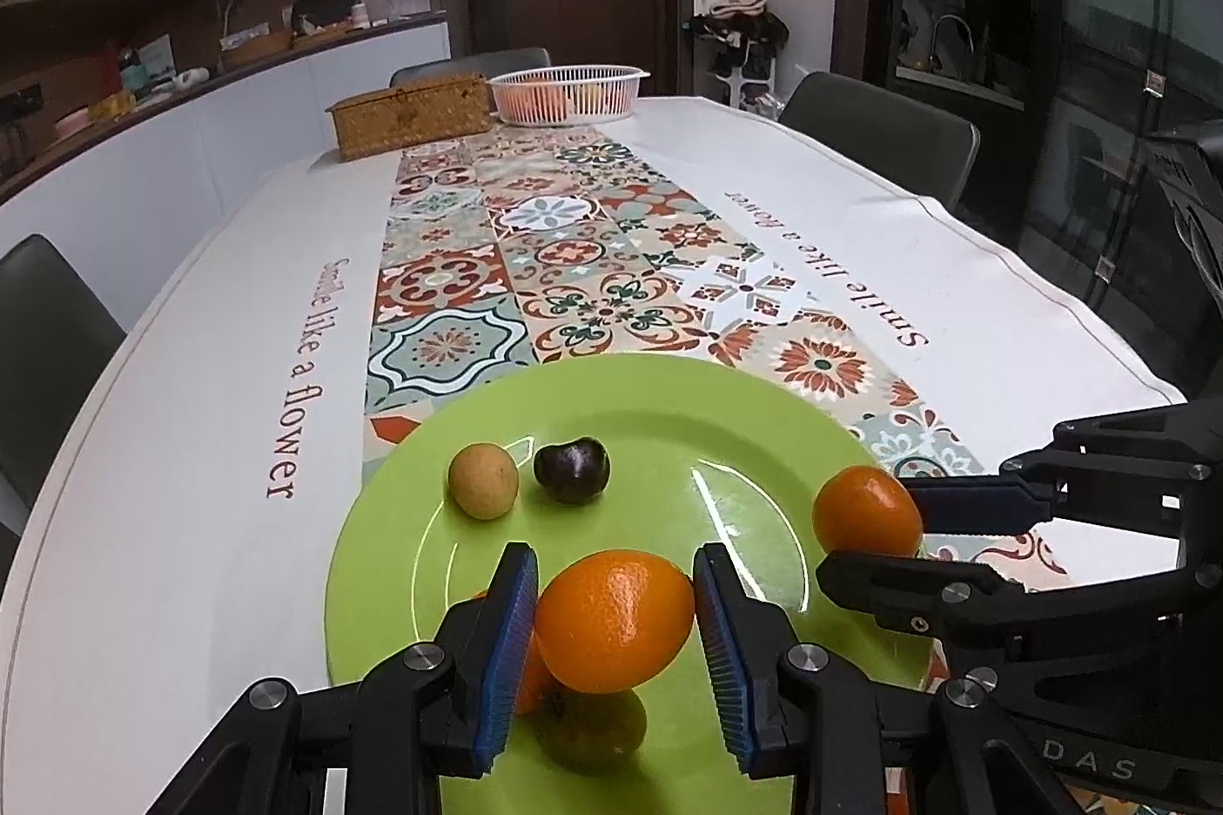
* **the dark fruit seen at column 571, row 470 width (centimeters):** 2.9
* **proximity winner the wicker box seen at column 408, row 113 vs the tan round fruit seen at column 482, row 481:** tan round fruit
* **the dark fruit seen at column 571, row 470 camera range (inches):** 7.9
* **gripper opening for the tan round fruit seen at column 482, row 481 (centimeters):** 2.8
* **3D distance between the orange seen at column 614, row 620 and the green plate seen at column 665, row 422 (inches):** 5.5
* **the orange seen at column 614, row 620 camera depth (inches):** 4.1
